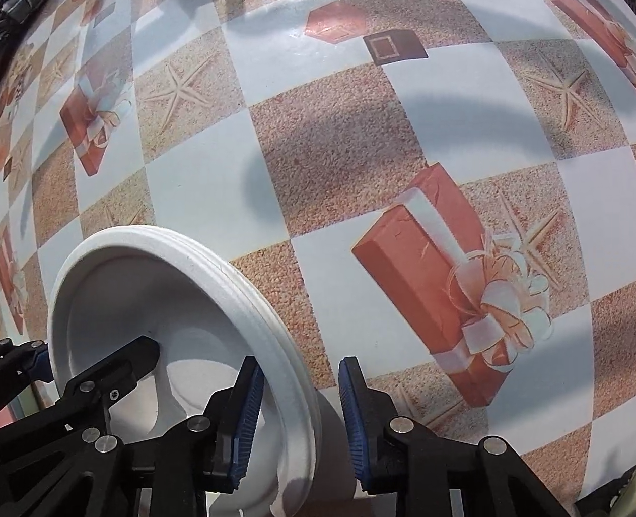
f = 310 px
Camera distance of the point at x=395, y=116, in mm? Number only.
117
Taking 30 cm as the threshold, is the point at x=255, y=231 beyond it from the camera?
no
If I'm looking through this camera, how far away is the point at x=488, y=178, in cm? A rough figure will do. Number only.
11
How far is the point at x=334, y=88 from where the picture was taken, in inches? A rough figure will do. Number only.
5
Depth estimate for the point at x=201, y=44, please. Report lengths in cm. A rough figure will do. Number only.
13
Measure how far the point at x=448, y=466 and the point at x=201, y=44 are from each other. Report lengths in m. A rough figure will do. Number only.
0.21
